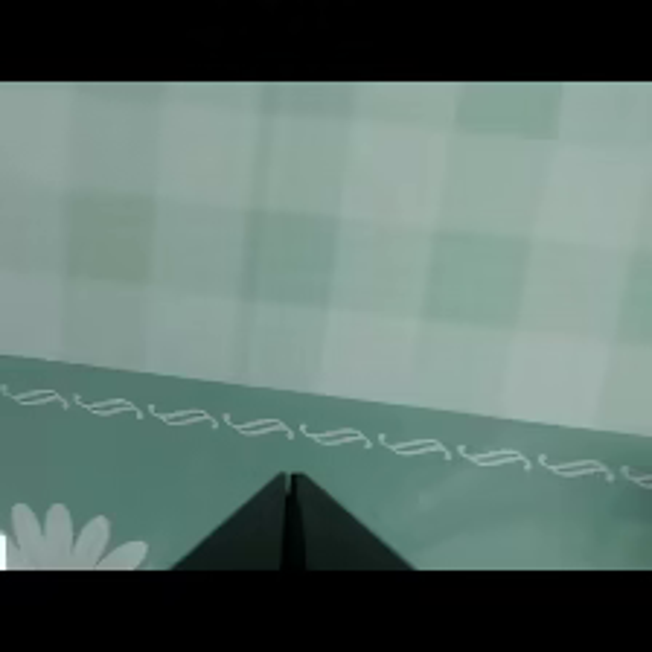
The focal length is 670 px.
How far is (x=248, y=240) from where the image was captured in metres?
0.309

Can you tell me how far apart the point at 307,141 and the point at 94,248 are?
11.2 centimetres

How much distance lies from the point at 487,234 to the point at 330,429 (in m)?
0.115

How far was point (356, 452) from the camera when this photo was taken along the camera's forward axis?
324 millimetres

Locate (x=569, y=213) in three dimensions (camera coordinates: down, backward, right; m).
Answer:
(-0.064, -0.290, 0.124)

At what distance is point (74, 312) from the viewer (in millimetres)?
326

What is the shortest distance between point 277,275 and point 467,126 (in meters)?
0.104

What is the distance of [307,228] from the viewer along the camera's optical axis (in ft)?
1.002

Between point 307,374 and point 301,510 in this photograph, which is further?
point 307,374

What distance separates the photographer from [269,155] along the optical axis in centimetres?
30.0

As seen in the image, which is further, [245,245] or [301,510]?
[245,245]

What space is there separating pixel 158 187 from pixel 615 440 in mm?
241

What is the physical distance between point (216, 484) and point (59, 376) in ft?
0.313

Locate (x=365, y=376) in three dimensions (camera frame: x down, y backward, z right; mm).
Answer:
(7, -316, 39)

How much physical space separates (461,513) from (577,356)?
3.62 inches

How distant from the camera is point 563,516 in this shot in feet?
1.044

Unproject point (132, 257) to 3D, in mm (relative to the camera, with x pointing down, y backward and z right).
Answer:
(-50, -317, -72)

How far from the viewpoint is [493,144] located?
28.7 centimetres

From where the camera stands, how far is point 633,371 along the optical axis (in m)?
0.301

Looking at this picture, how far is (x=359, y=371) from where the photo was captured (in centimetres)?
31.6

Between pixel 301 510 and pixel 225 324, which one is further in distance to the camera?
pixel 225 324
